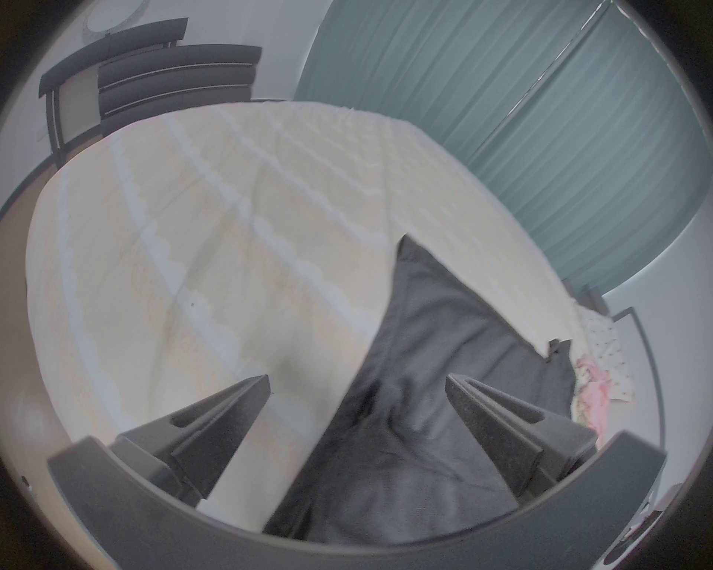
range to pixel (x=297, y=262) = 145 mm
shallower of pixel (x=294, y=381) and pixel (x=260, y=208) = pixel (x=294, y=381)
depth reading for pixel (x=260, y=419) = 85 mm
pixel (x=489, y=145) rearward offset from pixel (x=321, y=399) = 826 mm
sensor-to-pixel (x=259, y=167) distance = 183 mm
